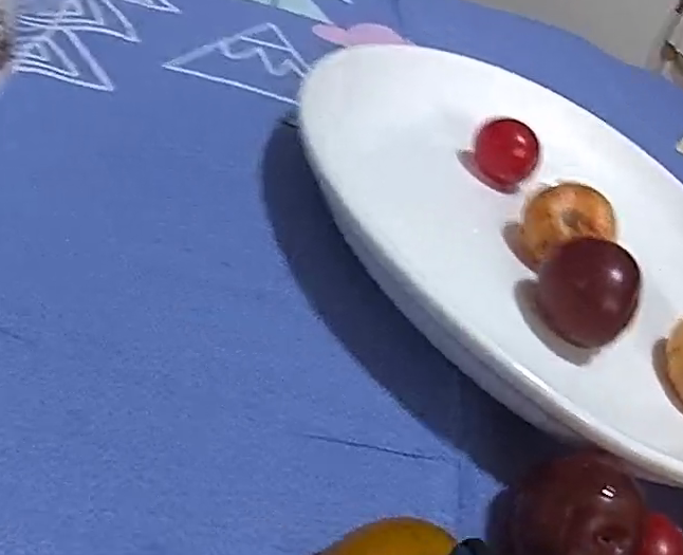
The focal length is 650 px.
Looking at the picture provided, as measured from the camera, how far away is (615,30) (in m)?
1.40

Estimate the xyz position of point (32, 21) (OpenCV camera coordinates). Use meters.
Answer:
(-0.149, -0.137, 0.288)

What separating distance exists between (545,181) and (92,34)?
0.24 m

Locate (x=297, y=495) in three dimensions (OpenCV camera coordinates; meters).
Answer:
(-0.010, 0.054, 0.157)

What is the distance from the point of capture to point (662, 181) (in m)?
0.34

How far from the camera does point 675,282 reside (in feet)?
1.02

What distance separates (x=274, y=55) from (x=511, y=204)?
0.14 meters

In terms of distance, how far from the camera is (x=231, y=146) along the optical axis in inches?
10.09

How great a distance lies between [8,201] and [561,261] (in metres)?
0.19

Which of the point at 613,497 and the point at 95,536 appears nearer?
the point at 95,536

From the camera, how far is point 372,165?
0.874ft

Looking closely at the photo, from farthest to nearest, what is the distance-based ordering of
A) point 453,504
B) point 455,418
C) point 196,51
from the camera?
point 196,51, point 455,418, point 453,504

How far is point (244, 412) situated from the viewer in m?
0.17

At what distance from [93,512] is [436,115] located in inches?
9.87

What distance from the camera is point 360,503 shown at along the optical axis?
162mm

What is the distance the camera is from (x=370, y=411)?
0.18m

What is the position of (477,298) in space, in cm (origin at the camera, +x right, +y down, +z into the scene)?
(4.9, 0.7, 23.0)

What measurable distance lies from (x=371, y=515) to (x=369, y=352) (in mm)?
56

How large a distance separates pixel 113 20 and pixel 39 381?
0.762 ft

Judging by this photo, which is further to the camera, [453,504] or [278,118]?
[278,118]

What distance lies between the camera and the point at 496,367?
16.6cm

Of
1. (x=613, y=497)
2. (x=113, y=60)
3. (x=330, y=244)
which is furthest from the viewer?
(x=113, y=60)
